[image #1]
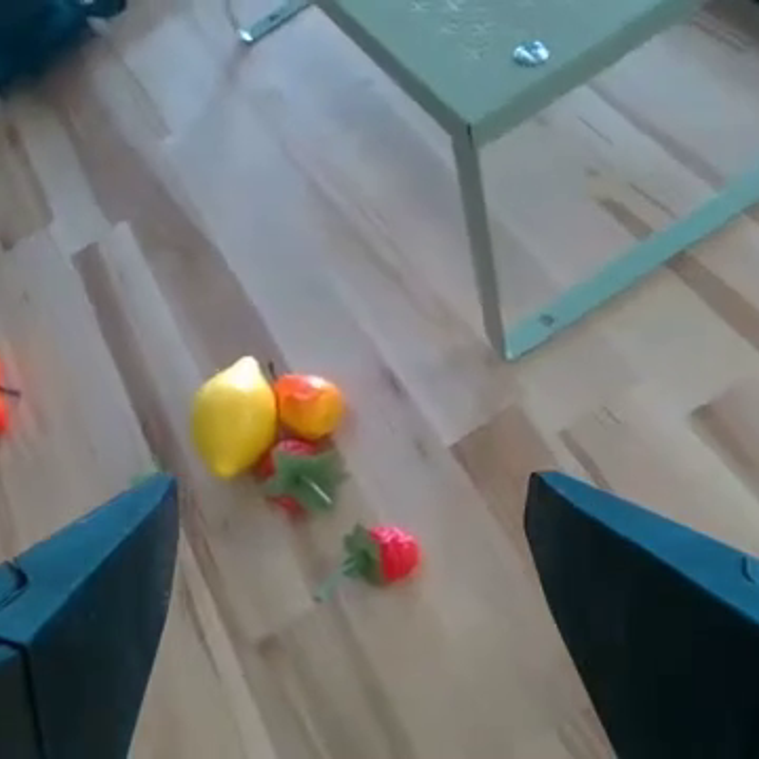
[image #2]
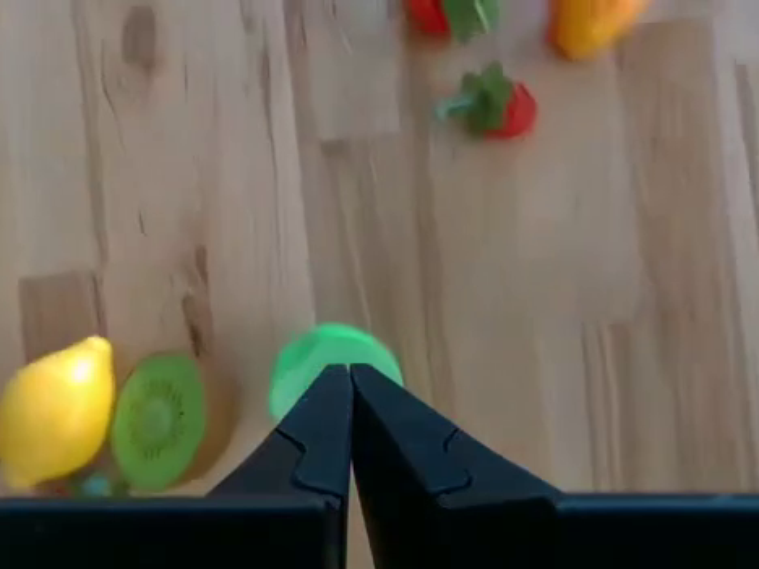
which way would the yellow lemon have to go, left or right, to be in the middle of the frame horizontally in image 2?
Right
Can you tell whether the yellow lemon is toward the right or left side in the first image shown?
Left
